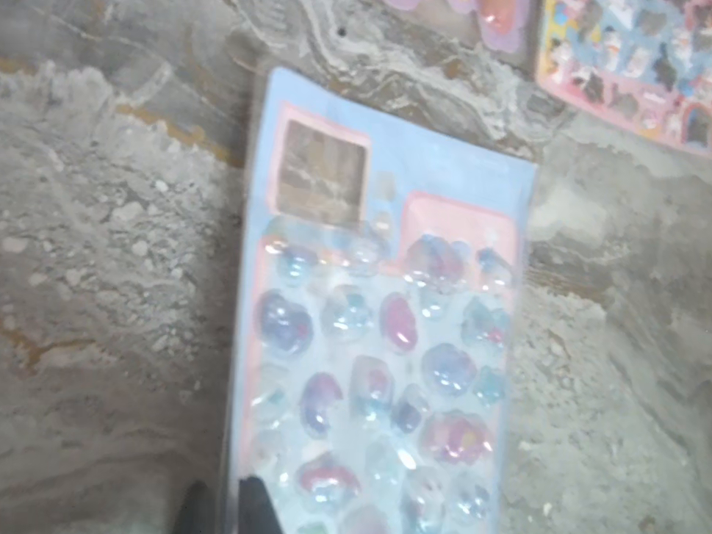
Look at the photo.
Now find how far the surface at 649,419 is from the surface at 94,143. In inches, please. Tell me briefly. Around 7.8 inches.
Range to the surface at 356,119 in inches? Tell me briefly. Approximately 4.9 inches.
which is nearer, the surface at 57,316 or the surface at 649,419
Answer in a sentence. The surface at 57,316 is closer to the camera.
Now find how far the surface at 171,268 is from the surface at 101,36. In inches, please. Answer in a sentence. I get 1.9 inches.
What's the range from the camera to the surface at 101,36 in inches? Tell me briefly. Depth: 3.5 inches.
